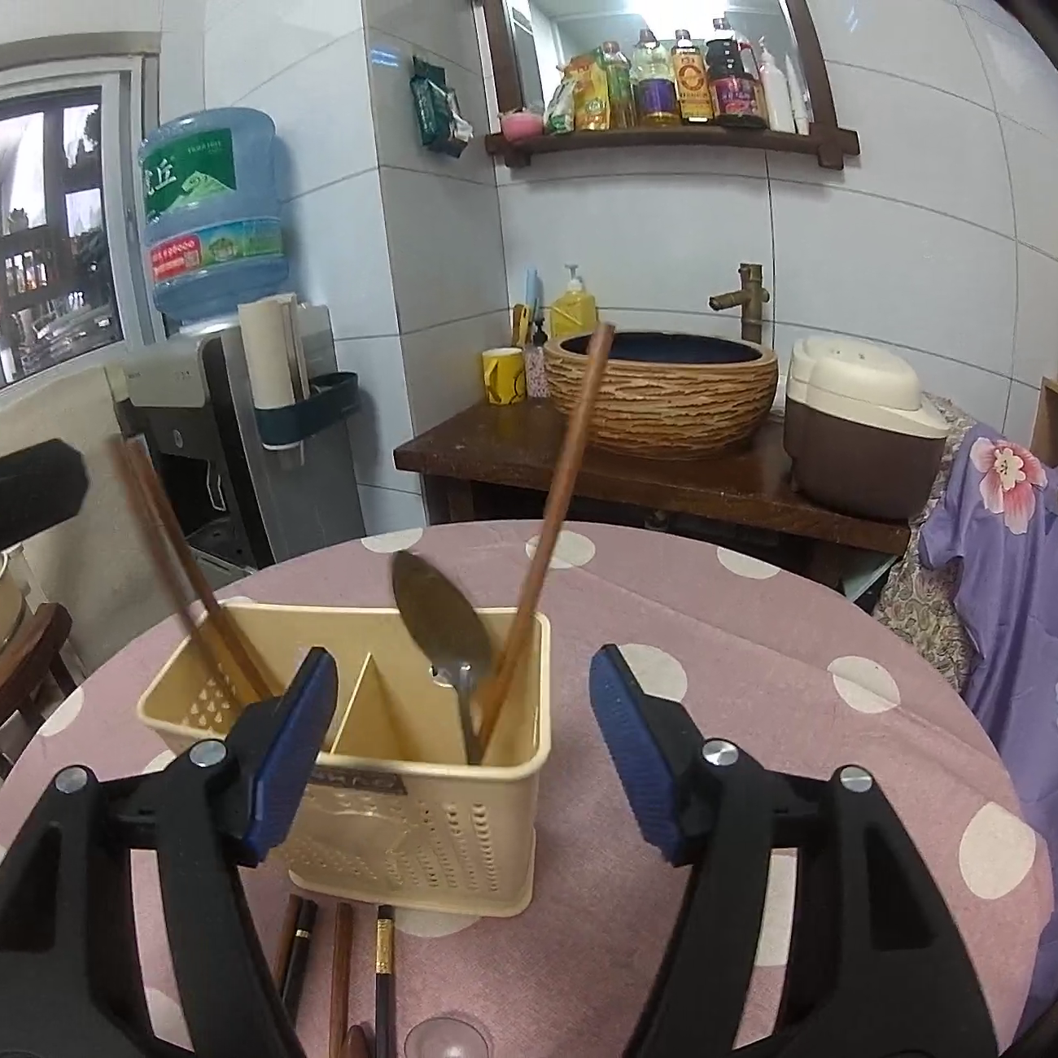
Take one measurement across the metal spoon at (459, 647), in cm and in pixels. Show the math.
Actual span ≈ 2.4 cm
Opposite edges: (429, 661), (489, 634)
Span in the image = √((489 − 429)² + (661 − 634)²) = 66 px
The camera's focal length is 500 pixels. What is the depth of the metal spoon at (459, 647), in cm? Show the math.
Depth = focal length × actual span / span in the image = 500 × 2.4 / 66 = 18.2 cm
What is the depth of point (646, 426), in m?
0.623
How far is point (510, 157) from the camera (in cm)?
85.1
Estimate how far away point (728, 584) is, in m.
0.408
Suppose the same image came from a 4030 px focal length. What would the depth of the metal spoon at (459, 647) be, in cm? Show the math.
Depth = focal length × actual span / span in the image = 4030 × 2.4 / 66 = 146.5 cm
